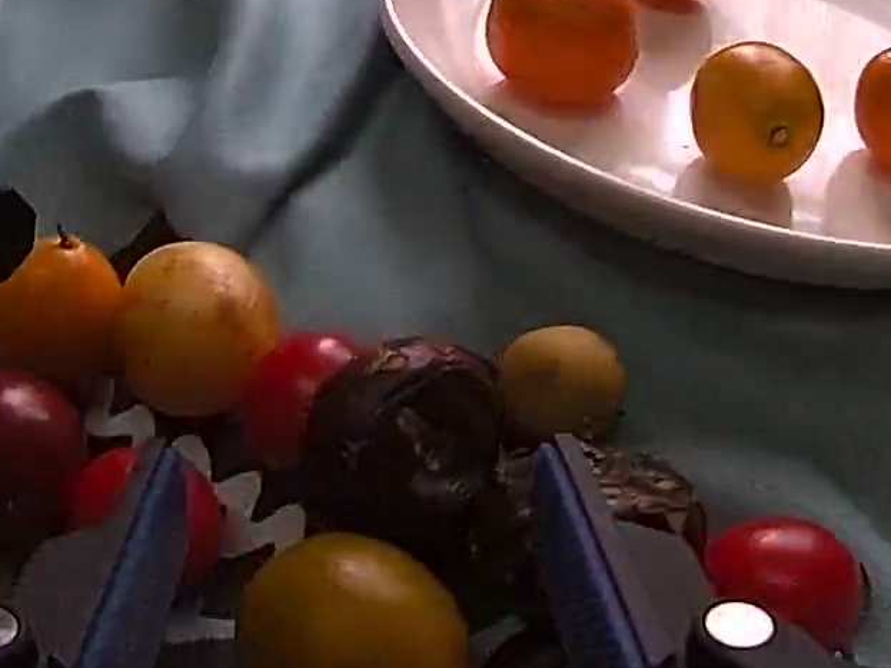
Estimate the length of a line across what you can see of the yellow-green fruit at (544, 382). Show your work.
True span ~ 2.5 cm
Edges: (499, 382), (625, 382)
Span in pixels = 625 - 499 = 126 px
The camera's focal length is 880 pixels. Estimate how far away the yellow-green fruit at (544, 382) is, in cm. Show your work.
Distance from the camera = focal length * true span / span in pixels = 880 * 2.5 / 126 = 17.5 cm
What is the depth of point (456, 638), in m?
0.129
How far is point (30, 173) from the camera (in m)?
0.249
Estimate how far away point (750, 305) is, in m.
0.192
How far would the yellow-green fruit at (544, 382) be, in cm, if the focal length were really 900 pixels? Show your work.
Distance from the camera = focal length * true span / span in pixels = 900 * 2.5 / 126 = 17.9 cm
